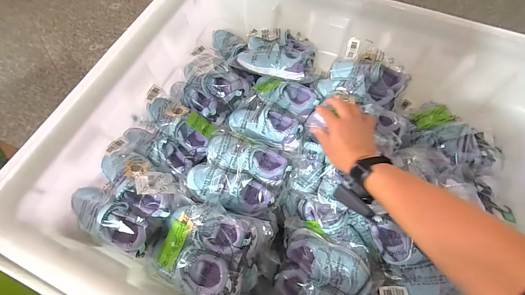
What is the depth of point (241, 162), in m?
0.509
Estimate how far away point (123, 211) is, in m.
0.476
